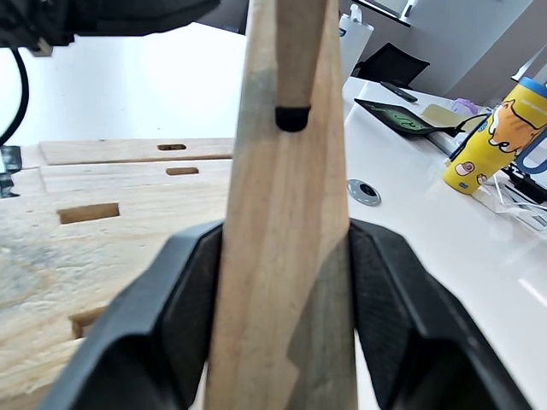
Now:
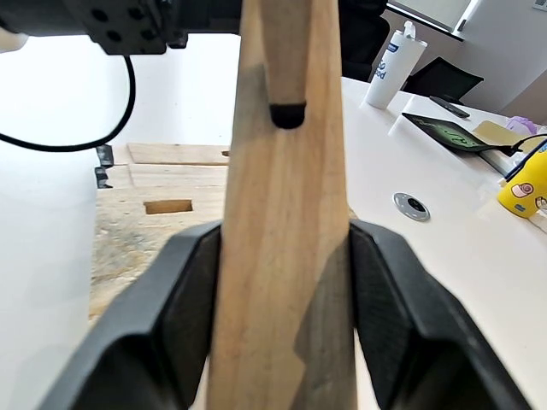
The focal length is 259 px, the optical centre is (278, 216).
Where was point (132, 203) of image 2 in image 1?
[43, 213]
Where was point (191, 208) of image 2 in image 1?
[117, 213]
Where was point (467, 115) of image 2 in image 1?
[415, 99]
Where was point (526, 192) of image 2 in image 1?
[468, 170]
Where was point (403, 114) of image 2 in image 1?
[356, 100]
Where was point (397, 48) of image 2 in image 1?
[344, 32]
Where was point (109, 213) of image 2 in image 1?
[13, 227]
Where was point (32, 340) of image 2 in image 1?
out of view
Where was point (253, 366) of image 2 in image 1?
moved
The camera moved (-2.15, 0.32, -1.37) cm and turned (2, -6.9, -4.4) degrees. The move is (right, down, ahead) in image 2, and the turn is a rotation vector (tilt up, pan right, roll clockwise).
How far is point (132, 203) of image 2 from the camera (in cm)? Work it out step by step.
Same point in image 1: (43, 213)
Lens distortion: small
Corrected for the turn = (43, 213) rotated by (-2, 6.9, 4.4) degrees = (95, 207)
Shift in x = 95 - 132 = -37 px
Pixels from centre = 95 - 278 = -183 px
Depth = (focal length * move right - pixels from centre * move ahead) / shift = (259 * (-2.15) - (-183) * (-1.37)) / (-37) = (-556.85 - 250.71) / (-37) = -807.56 / (-37) = 21.8 cm
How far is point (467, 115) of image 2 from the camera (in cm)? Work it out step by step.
Same point in image 1: (415, 99)
Lens distortion: small
Corrected for the turn = (415, 99) rotated by (-2, 6.9, 4.4) degrees = (464, 114)
Shift in x = 464 - 467 = -3 px, too small to triangulate
Depth by eye: about 98.5 cm
